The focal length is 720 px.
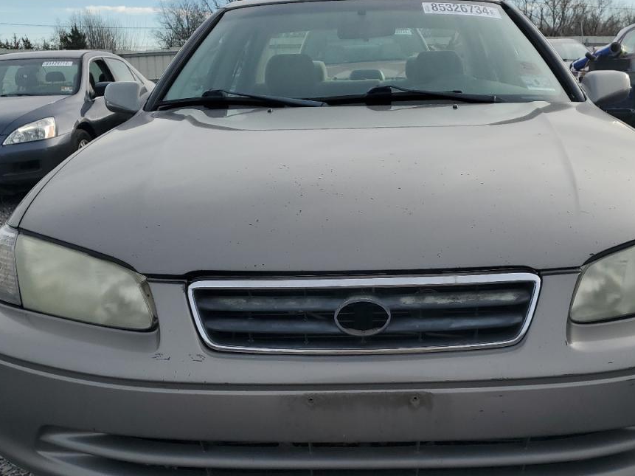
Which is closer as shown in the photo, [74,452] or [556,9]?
[74,452]

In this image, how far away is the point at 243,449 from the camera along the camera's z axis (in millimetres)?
1560

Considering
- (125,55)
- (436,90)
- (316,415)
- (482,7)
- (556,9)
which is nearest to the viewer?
(316,415)

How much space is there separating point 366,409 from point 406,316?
21 centimetres

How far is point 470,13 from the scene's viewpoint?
2.99m

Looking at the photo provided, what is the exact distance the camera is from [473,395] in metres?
1.44

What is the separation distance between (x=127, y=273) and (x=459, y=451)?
0.83 m

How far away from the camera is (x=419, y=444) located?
59.7 inches

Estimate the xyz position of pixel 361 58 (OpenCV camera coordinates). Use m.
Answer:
(0.18, -0.70, 2.85)

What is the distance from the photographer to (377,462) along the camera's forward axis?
150 cm

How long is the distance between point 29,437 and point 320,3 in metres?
2.12

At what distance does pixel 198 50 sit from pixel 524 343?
82.2 inches

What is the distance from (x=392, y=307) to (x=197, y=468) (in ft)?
1.85

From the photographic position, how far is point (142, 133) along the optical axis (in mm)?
2365

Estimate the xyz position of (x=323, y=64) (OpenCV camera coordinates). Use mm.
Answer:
(25, -651, 2751)

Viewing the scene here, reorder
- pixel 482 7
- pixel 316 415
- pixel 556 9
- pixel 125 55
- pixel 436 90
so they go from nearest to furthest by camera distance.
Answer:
pixel 316 415 → pixel 436 90 → pixel 482 7 → pixel 125 55 → pixel 556 9

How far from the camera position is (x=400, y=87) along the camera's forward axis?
258 centimetres

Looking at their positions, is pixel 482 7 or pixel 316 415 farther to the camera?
pixel 482 7

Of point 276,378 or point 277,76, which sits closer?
point 276,378

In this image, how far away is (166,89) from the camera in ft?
9.44

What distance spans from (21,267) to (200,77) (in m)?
1.36

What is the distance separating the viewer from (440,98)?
250cm

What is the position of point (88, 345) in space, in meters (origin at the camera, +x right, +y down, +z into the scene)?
(-0.50, 0.24, 1.62)
